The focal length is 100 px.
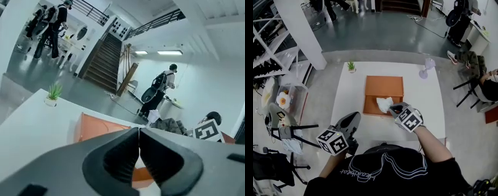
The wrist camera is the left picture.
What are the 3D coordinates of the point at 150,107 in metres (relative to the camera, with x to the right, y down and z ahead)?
(0.737, 0.272, 2.559)

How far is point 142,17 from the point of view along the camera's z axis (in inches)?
211.95

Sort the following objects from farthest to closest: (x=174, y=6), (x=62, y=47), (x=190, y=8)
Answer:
(x=174, y=6) > (x=62, y=47) > (x=190, y=8)

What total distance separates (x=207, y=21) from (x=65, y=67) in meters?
3.90

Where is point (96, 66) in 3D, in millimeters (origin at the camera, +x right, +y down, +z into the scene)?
(-956, -1128, 3480)

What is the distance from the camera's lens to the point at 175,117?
8.343 feet

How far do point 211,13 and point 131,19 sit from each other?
6629 millimetres

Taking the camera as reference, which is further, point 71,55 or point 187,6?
point 71,55

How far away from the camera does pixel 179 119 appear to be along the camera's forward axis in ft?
7.93

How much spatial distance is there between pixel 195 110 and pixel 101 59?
373.4cm

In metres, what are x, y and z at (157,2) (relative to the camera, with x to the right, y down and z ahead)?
(1.842, -5.409, 3.793)

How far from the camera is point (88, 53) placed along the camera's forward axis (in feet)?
8.46

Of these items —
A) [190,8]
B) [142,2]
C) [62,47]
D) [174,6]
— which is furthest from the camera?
[142,2]

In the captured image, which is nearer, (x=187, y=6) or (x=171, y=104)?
(x=187, y=6)

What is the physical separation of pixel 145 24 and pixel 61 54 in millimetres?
4122

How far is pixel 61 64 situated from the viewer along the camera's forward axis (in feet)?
8.16

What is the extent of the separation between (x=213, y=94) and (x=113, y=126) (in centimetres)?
260.5

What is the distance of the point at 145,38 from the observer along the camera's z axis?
3.31 metres

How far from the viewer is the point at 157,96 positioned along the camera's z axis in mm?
2462

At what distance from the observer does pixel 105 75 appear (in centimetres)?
346.3

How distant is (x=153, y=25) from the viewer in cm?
341.0

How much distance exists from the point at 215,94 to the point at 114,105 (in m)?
2.55

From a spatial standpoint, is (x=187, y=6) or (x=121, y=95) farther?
(x=121, y=95)
